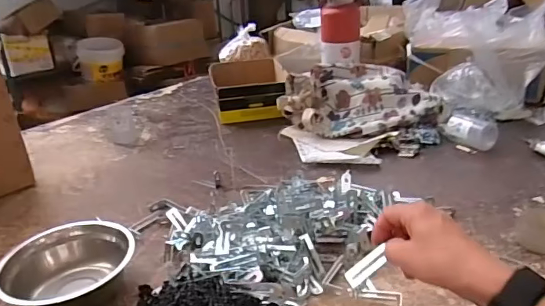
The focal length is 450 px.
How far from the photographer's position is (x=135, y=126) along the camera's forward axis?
1.076 metres

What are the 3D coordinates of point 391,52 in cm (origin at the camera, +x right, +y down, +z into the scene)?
(31.0, -26.2, 117.6)

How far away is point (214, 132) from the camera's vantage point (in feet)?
3.401

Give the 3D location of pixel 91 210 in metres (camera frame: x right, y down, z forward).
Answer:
(-0.297, 0.095, 0.742)

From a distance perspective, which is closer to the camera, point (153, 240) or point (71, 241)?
point (71, 241)

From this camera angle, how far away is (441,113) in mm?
915

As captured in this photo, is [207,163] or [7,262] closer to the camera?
[7,262]

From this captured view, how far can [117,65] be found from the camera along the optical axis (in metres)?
2.385

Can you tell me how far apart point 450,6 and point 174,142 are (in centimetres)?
149.3

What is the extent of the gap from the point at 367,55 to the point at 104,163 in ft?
2.229

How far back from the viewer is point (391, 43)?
117.8 centimetres

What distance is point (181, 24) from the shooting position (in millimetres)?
2399

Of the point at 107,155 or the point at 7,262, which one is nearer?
the point at 7,262

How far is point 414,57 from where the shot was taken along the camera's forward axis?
1.081 meters

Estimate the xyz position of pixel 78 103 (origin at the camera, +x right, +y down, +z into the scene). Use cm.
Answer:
(-101.9, -26.0, 237.1)

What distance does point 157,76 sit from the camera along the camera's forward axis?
243.6 centimetres

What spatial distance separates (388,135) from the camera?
883mm

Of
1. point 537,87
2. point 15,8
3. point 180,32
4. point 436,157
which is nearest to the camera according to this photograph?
point 436,157

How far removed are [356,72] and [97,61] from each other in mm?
1764

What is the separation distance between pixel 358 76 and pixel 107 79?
1768 millimetres

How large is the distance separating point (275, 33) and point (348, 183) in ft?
2.546

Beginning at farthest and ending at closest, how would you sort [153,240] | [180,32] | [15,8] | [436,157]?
[180,32]
[15,8]
[436,157]
[153,240]

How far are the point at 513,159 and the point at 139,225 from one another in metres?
0.662
